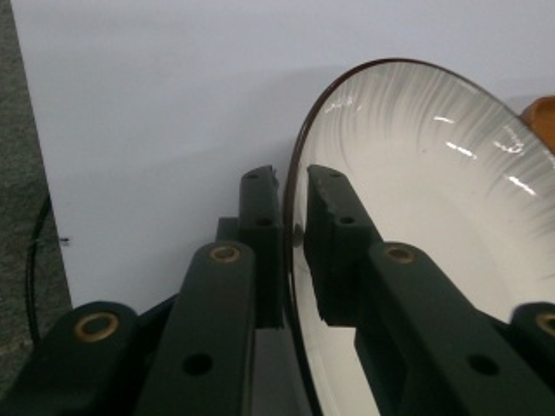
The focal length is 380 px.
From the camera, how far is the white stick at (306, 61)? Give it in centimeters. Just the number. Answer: no white stick in view
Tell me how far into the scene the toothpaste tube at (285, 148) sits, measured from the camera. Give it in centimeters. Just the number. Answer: can't see any toothpaste tube
